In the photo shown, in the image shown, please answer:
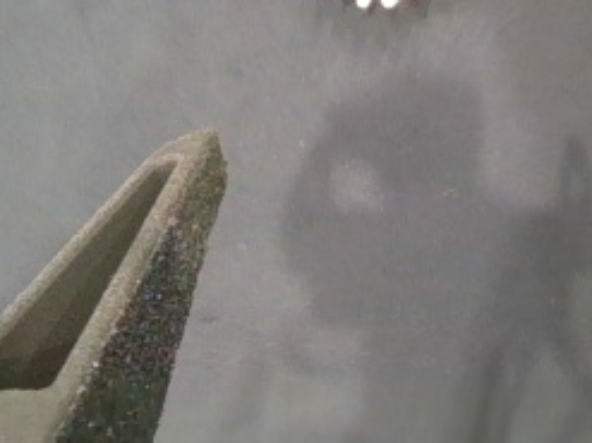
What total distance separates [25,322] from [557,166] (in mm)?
253

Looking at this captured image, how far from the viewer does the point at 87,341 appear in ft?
0.293

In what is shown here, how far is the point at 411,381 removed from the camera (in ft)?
1.086

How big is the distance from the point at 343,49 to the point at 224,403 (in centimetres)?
15.7

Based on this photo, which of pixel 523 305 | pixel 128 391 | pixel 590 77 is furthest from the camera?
pixel 523 305

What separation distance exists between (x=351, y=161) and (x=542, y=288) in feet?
0.315

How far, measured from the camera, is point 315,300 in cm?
33.0

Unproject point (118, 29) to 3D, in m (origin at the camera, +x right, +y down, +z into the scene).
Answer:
(-0.067, -0.075, 0.319)

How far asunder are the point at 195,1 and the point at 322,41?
0.168ft

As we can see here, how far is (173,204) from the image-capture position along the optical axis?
0.363 feet

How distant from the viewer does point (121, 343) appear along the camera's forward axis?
0.305 ft

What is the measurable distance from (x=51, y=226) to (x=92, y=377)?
0.264 metres

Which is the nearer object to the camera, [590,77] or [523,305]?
[590,77]

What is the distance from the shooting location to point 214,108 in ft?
1.048

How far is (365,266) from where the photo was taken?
1.064 feet

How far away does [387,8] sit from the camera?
0.303 m

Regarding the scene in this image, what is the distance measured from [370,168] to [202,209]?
7.84 inches

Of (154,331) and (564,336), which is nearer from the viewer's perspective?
(154,331)

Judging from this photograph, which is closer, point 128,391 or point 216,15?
point 128,391

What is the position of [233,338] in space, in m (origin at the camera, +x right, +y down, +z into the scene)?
(-0.024, 0.049, 0.338)

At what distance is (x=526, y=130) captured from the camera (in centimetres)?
30.4

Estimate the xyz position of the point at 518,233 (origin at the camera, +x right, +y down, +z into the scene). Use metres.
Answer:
(0.092, 0.005, 0.313)

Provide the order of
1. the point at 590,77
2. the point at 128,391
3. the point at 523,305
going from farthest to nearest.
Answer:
the point at 523,305 > the point at 590,77 > the point at 128,391
